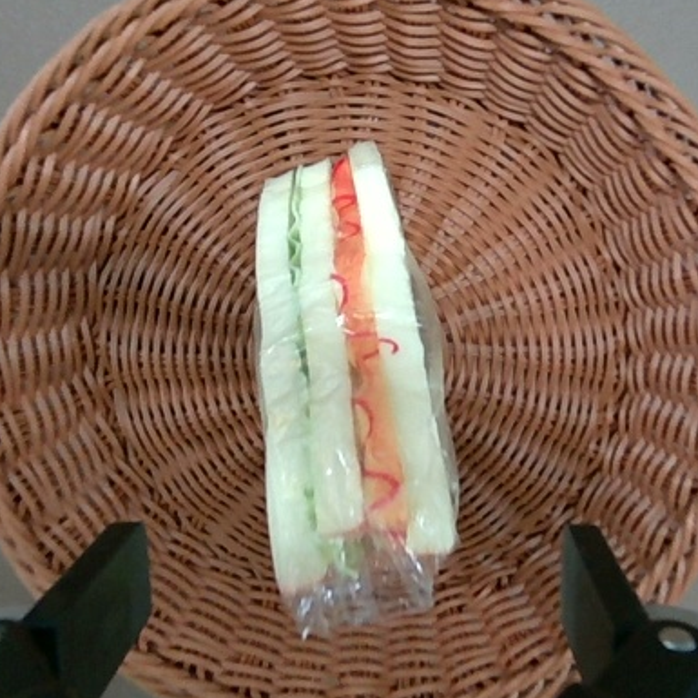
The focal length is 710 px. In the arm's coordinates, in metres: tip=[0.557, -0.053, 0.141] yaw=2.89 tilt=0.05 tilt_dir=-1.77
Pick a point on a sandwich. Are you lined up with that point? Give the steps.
Sandwich: at (349, 412)
Spot straight below the gripper: (365, 504)
Error right in the picture ≈ -0.005 m
Error up in the picture ≈ 0.020 m
Picture right, in the arm's axes = (cos(yaw), sin(yaw)) = (cos(2.89), sin(2.89)) = (-0.969, 0.249)
Picture up, in the arm's axes = (-sin(yaw), cos(yaw)) = (-0.249, -0.969)
Move = error right × picture right + error up × picture up = -0.005 × (-0.969, 0.249) + 0.020 × (-0.249, -0.969) = (0.000, -0.021) m
Goal = tip + move = (0.557, -0.053) + (0.000, -0.021) = (0.557, -0.074) m
Distance to move = √(0.000² + (-0.021)²) = 0.021 m
Lined up (within 0.02 m)? 0.021 ≥ 0.02, so no
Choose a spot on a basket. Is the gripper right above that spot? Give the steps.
Basket: at (590, 174)
Spot straight below the gripper: (365, 504)
Error right in the picture ≈ 0.083 m
Error up in the picture ≈ 0.091 m
Picture right, in the arm's axes = (cos(yaw), sin(yaw)) = (cos(2.89), sin(2.89)) = (-0.969, 0.249)
Picture up, in the arm's axes = (-sin(yaw), cos(yaw)) = (-0.249, -0.969)
Move = error right × picture right + error up × picture up = 0.083 × (-0.969, 0.249) + 0.091 × (-0.249, -0.969) = (-0.103, -0.068) m
Goal = tip + move = (0.557, -0.053) + (-0.103, -0.068) = (0.454, -0.121) m
Distance to move = √((-0.103)² + (-0.068)²) = 0.123 m
Lined up (within 0.02 m)? 0.123 ≥ 0.02, so no
